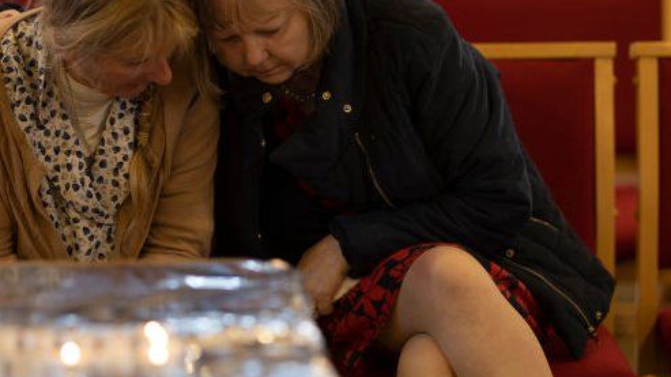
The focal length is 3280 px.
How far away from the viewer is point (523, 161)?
4.18m

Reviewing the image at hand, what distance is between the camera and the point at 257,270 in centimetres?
261

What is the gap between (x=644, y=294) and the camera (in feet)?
15.5

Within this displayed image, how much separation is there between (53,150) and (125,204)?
12cm

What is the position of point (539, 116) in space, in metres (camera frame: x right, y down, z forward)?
(0.30, -0.10, 4.78)

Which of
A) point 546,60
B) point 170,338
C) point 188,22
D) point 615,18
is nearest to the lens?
point 170,338

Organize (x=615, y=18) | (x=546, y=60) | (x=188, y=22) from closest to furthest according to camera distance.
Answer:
(x=188, y=22), (x=546, y=60), (x=615, y=18)

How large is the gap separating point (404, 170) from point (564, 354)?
1.01 feet

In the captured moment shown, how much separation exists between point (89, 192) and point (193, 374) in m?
1.94

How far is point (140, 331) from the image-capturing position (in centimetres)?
222

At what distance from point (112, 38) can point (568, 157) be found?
1.47 metres

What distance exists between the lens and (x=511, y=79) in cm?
478

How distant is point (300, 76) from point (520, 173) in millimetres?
313

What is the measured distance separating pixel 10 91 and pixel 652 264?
1.21m

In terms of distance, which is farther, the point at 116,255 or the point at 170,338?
the point at 116,255

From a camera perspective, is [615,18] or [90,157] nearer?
[90,157]

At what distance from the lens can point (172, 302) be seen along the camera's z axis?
7.83 ft

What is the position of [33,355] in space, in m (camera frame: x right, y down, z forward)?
(-0.19, 0.11, 2.11)

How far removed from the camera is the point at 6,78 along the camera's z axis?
12.8 feet

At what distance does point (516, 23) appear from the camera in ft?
20.8

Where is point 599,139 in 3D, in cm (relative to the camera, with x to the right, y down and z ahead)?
(38, -7, 476)

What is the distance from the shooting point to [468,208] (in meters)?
4.05

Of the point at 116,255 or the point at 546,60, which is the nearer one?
the point at 116,255
